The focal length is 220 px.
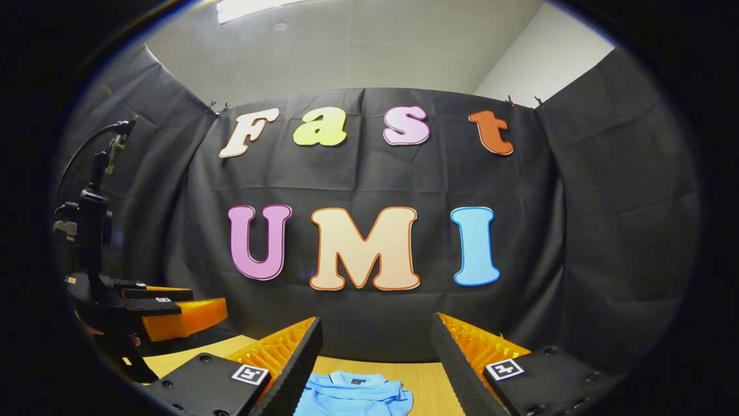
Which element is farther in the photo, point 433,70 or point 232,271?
point 433,70

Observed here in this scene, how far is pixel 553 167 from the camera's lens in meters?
0.768

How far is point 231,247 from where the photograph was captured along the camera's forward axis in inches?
26.63

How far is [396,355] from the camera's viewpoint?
1.876 feet

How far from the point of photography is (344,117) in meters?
0.905

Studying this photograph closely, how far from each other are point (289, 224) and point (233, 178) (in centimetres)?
37.1

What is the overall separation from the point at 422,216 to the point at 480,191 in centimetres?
26.3

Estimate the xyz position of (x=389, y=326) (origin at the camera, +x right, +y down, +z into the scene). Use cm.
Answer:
(6.2, 43.1, 60.3)

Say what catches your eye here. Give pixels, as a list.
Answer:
- cable (78, 148)

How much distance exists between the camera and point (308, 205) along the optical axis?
28.98 inches

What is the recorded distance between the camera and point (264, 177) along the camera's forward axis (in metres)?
0.771

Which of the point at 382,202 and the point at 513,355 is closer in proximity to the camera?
the point at 513,355

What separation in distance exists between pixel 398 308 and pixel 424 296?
0.298 feet

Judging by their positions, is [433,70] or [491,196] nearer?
[491,196]

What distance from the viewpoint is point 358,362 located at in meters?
0.565

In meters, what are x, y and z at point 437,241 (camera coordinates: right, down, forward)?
(0.225, 0.125, 0.682)

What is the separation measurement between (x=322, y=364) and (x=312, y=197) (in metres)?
0.669

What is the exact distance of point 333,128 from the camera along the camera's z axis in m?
0.873
